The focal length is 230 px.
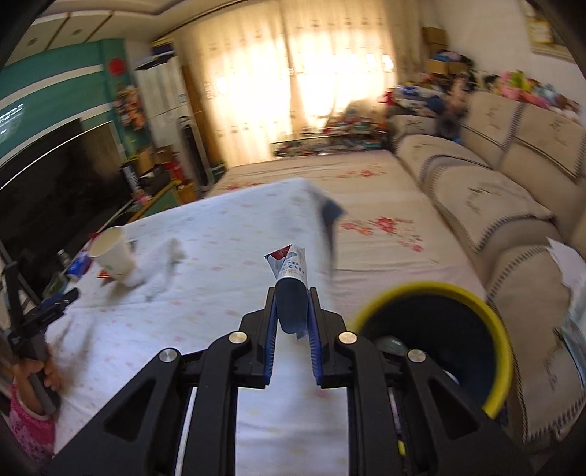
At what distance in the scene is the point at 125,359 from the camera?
0.652 ft

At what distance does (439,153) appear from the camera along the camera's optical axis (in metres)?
1.168

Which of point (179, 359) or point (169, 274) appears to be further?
point (169, 274)

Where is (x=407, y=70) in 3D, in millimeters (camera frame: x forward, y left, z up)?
(1824, -1371, 1998)

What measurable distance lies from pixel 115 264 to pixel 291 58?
2.741m

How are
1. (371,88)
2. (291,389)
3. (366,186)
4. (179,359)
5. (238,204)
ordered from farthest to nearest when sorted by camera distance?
1. (371,88)
2. (366,186)
3. (238,204)
4. (291,389)
5. (179,359)

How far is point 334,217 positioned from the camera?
1.693 ft

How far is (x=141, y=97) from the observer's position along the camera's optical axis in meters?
1.742

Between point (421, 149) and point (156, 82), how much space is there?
272.4 cm

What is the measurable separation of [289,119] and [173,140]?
1.414 m

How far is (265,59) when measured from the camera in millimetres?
2006

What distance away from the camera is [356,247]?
105.8 centimetres

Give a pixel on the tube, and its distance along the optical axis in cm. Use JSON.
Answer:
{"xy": [291, 278], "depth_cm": 10.6}

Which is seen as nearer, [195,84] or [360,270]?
[360,270]

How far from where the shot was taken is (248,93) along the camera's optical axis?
7.503ft

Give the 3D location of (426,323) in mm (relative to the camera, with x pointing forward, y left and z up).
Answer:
(287, -212, -131)

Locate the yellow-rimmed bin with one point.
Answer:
(491, 330)

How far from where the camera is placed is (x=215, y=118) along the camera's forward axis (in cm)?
247.7

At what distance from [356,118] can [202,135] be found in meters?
1.854
